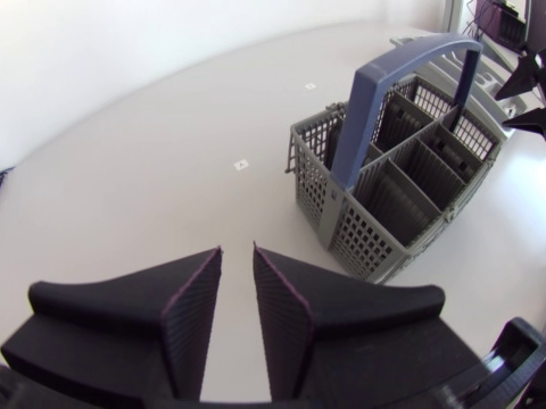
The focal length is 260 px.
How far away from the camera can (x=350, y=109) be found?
13.9 cm

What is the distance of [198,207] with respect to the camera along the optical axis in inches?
12.90

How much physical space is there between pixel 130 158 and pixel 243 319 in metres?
0.327

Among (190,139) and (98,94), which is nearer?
(190,139)

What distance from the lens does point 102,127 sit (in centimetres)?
45.5

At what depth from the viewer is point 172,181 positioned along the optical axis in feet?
1.165

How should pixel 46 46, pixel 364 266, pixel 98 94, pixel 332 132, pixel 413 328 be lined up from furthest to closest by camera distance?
pixel 98 94
pixel 46 46
pixel 332 132
pixel 364 266
pixel 413 328

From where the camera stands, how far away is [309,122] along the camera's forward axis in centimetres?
23.1

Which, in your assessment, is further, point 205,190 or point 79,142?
point 79,142

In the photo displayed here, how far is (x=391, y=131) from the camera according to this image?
0.295m

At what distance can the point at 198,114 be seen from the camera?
441 mm

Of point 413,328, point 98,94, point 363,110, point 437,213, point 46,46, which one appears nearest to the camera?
point 413,328

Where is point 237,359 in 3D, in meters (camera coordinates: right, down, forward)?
(-0.030, 0.158, 0.225)

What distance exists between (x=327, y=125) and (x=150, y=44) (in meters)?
0.496

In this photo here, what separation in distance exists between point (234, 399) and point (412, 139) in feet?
0.987

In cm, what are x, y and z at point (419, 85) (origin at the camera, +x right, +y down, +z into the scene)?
(20.0, -14.9, 27.5)

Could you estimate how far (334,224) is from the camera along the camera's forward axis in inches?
8.84

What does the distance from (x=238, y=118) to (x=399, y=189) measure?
305 mm

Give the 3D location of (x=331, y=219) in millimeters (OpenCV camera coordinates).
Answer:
(53, 14, 228)

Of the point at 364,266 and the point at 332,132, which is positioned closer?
the point at 364,266

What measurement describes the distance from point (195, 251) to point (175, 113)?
0.297 meters

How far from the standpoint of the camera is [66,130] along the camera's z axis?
0.474m

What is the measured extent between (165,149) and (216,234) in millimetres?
191
